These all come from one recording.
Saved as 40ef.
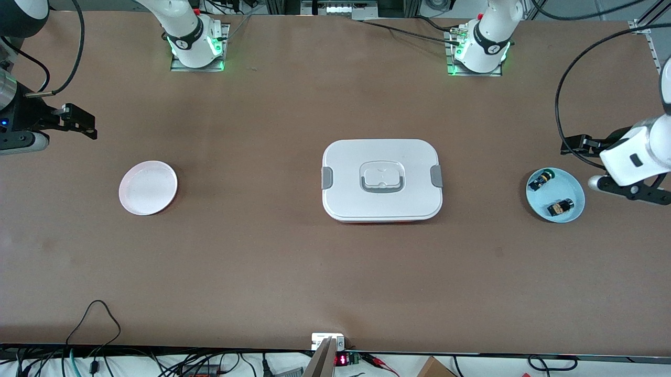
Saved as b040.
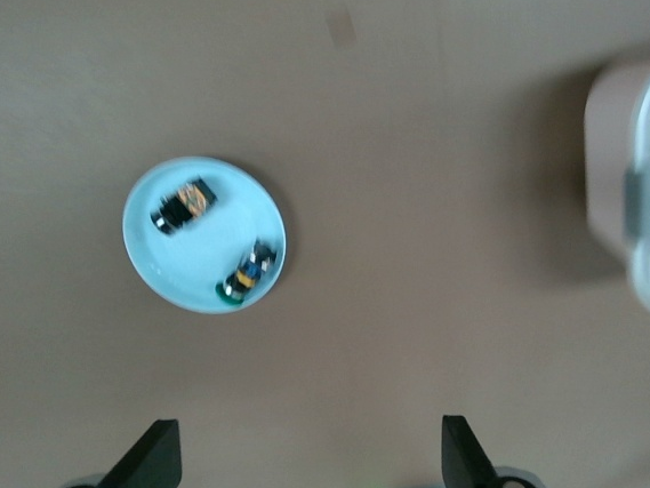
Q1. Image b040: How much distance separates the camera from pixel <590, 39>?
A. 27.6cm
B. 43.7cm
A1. B

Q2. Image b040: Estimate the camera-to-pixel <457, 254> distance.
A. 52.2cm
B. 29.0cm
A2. A

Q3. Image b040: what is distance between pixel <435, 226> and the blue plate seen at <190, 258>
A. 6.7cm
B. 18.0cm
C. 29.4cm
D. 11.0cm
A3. C

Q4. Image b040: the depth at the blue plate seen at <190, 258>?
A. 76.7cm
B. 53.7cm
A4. B

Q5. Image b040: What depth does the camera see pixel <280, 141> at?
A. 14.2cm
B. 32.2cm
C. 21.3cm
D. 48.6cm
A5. D

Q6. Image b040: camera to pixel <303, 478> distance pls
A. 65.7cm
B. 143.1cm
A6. A

